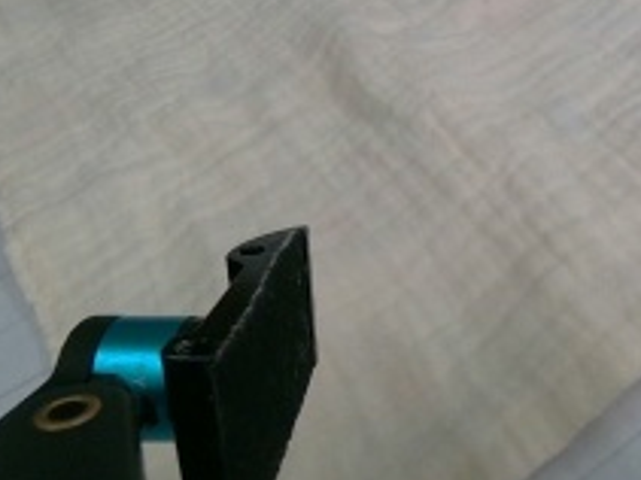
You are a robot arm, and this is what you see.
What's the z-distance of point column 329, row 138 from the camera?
About 202mm
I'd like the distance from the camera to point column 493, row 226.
About 165mm
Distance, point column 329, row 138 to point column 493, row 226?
About 61mm
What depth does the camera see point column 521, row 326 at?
About 145mm
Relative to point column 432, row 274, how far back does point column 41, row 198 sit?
About 56mm
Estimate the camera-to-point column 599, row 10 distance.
About 212mm
